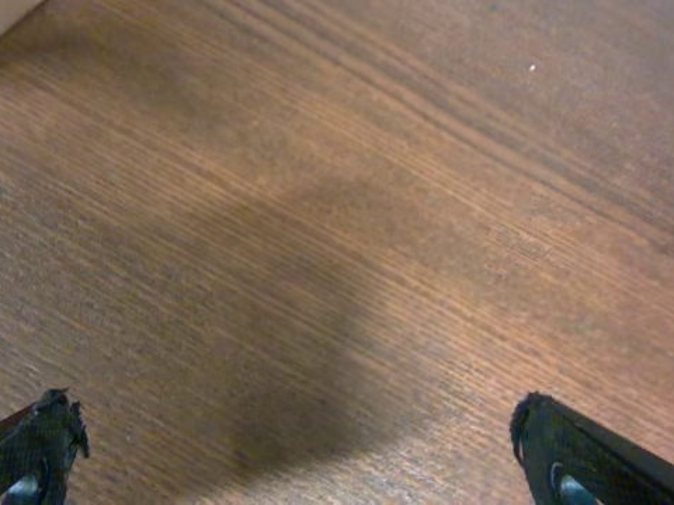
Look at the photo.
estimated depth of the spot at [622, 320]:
18.5 centimeters
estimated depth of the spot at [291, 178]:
16.5 centimeters
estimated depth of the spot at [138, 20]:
17.0 centimeters
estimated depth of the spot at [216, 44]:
17.7 centimeters
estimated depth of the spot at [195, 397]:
13.1 centimeters
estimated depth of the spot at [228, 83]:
17.2 centimeters
